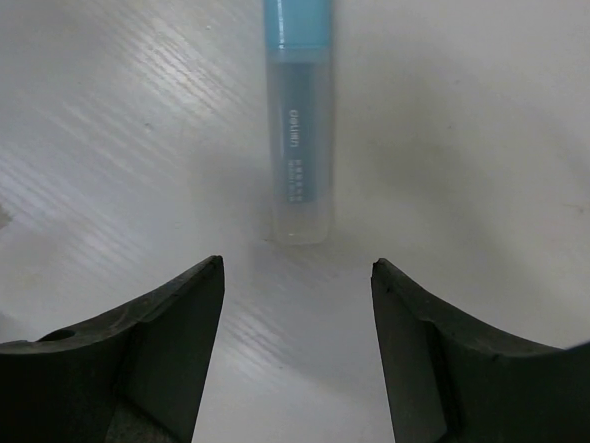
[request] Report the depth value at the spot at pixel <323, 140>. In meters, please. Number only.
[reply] 0.158
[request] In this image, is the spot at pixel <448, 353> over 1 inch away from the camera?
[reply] Yep.
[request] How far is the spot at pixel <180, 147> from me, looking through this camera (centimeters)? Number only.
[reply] 16.2
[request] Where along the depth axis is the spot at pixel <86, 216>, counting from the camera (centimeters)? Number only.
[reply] 16.9
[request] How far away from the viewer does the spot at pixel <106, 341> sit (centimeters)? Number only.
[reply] 7.1
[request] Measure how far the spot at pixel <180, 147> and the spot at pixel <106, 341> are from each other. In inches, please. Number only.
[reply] 4.1
